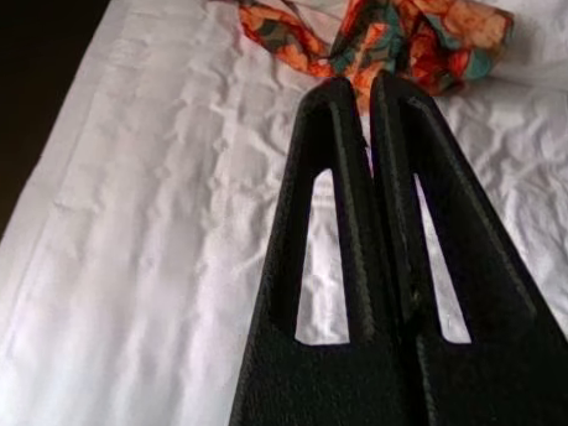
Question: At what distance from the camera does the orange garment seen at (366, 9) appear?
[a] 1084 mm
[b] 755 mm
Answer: [a] 1084 mm

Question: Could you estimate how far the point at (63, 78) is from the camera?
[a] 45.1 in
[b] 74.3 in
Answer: [b] 74.3 in

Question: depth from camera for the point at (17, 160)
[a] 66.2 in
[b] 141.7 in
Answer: [a] 66.2 in

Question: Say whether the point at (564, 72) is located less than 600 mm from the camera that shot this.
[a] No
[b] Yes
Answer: [a] No

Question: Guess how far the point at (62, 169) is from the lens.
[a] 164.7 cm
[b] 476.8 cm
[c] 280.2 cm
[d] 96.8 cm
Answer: [d] 96.8 cm

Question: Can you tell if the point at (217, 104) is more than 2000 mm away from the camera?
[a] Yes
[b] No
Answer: [b] No

